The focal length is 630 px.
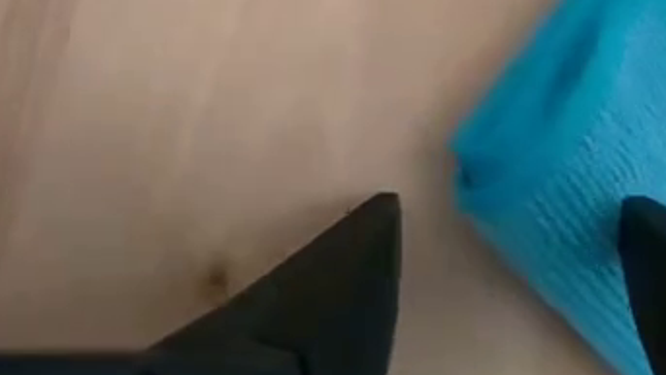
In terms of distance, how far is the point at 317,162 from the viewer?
10.6 centimetres

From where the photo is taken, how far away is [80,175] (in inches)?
3.76

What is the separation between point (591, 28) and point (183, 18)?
0.237 feet

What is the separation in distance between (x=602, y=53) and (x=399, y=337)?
0.207 ft

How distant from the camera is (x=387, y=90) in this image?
110 millimetres

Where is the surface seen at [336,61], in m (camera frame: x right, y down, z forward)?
(0.001, -0.021, 0.107)

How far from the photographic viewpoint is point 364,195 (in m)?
0.109

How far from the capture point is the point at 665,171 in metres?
0.115

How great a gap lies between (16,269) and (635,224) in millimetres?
89

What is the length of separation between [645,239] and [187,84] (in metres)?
0.073

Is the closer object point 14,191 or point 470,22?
point 14,191

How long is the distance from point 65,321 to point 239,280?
0.077 feet

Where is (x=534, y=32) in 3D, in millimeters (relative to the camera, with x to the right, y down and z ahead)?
(40, -31, 118)

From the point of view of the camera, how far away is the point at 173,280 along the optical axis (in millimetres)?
100

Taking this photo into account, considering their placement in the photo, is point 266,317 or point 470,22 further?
point 470,22

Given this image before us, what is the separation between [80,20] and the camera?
0.095 metres

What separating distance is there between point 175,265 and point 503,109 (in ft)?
0.198

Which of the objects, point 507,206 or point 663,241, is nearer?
point 663,241

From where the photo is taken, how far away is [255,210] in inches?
4.06

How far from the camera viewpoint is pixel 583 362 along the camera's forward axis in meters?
0.123

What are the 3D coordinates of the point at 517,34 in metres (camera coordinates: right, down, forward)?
(0.036, -0.030, 0.118)

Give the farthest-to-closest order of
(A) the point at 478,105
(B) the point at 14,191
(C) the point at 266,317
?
(A) the point at 478,105
(B) the point at 14,191
(C) the point at 266,317

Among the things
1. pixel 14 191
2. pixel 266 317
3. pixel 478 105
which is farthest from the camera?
pixel 478 105
